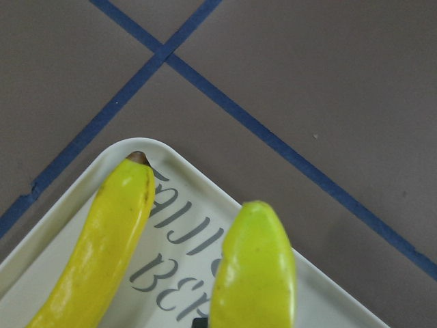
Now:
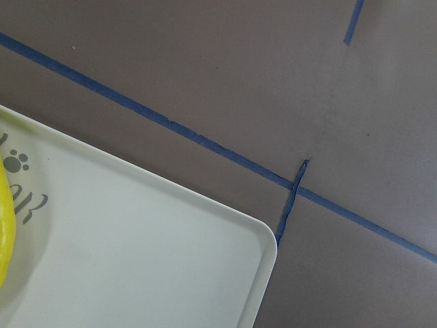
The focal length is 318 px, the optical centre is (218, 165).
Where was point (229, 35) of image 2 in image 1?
out of view
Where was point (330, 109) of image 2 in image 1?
out of view
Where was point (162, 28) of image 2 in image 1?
[426, 126]
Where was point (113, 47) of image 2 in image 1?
[362, 142]
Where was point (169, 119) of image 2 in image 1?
[417, 250]
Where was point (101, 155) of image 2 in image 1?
[325, 283]
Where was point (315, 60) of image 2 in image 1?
out of view
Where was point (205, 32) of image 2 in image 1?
out of view
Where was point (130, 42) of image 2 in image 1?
[384, 139]
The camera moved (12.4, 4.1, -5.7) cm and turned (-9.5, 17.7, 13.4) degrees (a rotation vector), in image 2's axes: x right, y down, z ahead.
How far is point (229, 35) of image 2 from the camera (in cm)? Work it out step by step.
Same point in image 1: out of view, so can't triangulate
Depth ≈ 35.6 cm
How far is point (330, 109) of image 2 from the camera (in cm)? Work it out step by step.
Same point in image 1: out of view, so can't triangulate
Depth ≈ 40.1 cm
